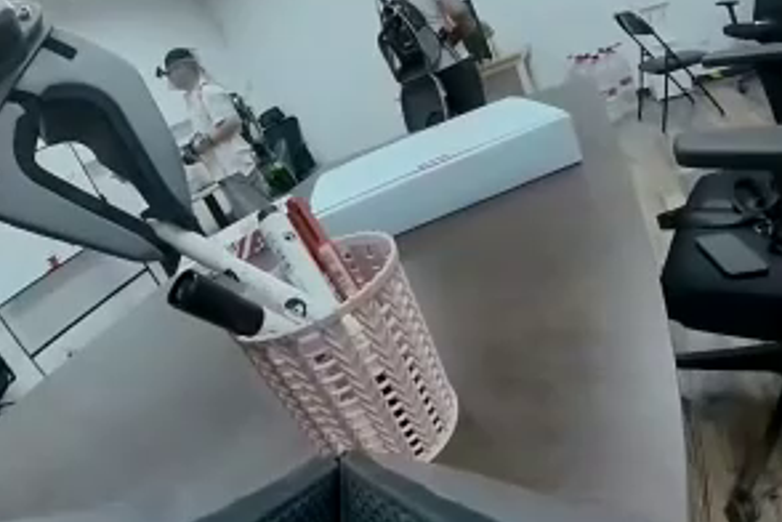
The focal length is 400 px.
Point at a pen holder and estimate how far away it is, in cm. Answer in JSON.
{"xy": [360, 376], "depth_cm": 15.9}
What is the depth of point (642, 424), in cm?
14.5
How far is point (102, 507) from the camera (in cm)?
23.9
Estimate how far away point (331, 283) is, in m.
0.208
